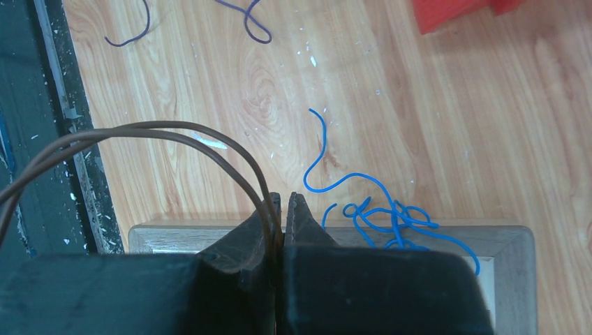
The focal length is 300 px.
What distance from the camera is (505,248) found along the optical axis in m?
0.181

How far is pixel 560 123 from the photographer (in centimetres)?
19.4

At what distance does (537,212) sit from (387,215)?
0.316 ft

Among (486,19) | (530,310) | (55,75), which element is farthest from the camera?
(55,75)

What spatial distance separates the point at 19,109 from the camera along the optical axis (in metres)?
0.292

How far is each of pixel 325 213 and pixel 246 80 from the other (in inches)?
4.83

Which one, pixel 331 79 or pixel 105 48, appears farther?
pixel 105 48

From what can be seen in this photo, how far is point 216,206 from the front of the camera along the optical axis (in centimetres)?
25.1

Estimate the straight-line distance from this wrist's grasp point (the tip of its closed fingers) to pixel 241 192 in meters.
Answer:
0.104

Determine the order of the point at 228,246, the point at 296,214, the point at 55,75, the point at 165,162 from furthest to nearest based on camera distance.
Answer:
the point at 55,75, the point at 165,162, the point at 296,214, the point at 228,246

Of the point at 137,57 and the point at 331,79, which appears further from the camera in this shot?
the point at 137,57

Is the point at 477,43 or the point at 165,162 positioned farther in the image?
the point at 165,162

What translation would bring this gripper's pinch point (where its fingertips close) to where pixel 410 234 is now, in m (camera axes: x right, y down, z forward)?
(0.082, 0.027, 0.044)

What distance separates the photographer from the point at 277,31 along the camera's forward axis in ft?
0.768

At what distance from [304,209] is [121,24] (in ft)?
0.851

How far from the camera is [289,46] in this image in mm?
232

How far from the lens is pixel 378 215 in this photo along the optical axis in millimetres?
222

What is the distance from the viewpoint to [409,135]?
0.705ft

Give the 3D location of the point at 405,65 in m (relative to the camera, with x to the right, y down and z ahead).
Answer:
(0.081, -0.072, 0.214)

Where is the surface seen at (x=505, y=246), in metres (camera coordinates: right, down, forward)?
(0.130, 0.049, 0.181)

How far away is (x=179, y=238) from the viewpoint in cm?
23.2

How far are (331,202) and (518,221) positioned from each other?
12.7cm

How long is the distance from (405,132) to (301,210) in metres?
0.132

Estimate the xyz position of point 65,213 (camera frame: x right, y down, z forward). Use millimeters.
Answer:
(-219, 46, 285)

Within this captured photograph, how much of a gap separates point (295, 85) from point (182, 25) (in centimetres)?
11.3

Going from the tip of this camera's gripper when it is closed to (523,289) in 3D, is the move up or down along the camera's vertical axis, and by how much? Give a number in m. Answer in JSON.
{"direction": "down", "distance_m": 0.057}

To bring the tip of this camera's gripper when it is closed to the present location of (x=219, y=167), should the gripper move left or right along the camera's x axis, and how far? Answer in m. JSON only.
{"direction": "left", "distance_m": 0.055}
